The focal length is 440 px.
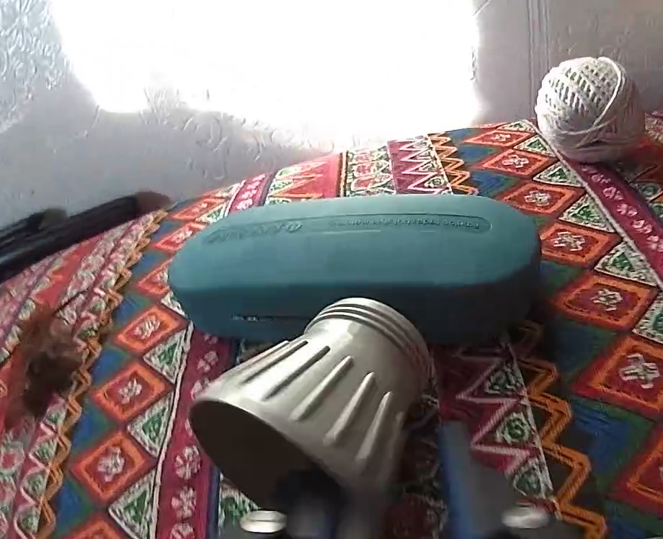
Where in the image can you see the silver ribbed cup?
[317, 404]

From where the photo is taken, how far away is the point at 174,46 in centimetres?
34.7

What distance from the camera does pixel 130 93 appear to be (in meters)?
0.371

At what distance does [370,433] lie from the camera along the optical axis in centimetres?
9.9

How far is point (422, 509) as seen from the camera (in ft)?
0.379

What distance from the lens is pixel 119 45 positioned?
0.339 meters

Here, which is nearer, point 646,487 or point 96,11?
point 646,487

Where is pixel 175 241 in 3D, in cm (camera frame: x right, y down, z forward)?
(-10.3, -2.0, 27.9)

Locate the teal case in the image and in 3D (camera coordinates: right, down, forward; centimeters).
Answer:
[357,267], at (0.8, -0.1, 14.9)

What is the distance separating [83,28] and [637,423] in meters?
0.483

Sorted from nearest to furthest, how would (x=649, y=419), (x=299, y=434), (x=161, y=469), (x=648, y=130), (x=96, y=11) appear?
(x=299, y=434)
(x=649, y=419)
(x=161, y=469)
(x=648, y=130)
(x=96, y=11)

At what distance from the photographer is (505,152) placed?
252mm

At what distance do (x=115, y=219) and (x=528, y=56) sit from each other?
0.424m

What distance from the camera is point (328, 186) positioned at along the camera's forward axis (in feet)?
0.899

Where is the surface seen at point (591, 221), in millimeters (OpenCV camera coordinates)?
(123, -26, 187)

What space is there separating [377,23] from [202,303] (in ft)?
0.962

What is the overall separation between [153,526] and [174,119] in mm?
359

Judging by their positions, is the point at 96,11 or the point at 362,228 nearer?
the point at 362,228

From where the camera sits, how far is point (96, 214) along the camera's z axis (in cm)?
41.6
